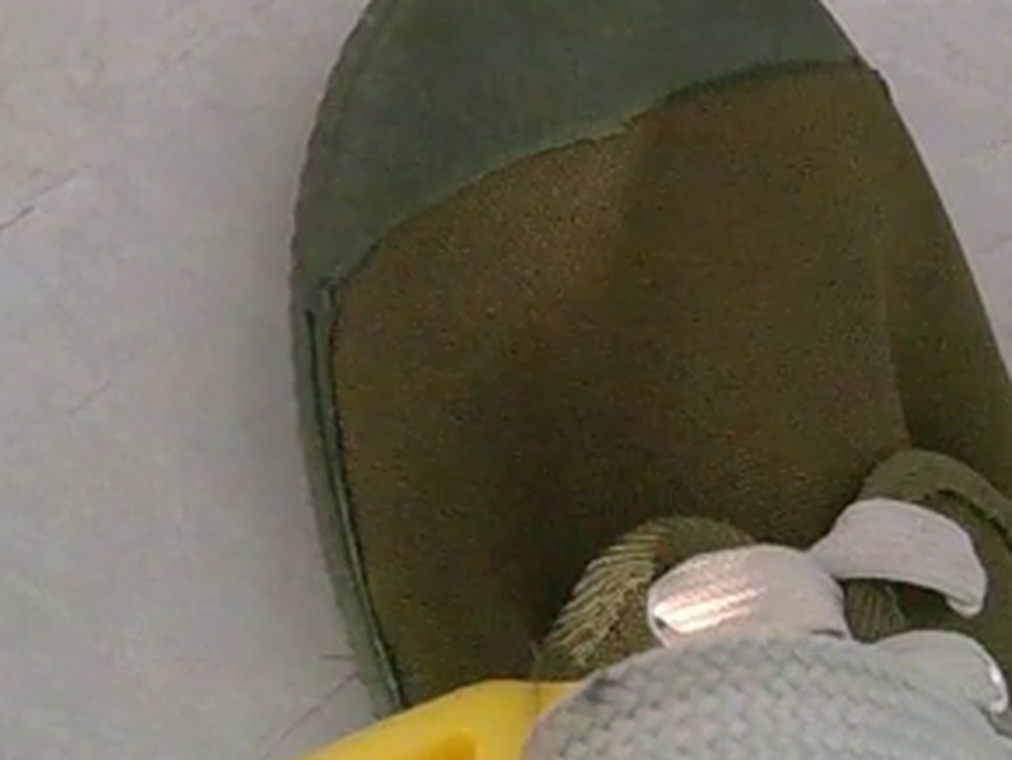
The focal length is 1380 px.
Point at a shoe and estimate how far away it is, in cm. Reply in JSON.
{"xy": [635, 274], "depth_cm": 17.8}
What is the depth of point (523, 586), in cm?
16.8
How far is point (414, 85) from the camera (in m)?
0.179
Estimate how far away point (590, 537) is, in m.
0.169
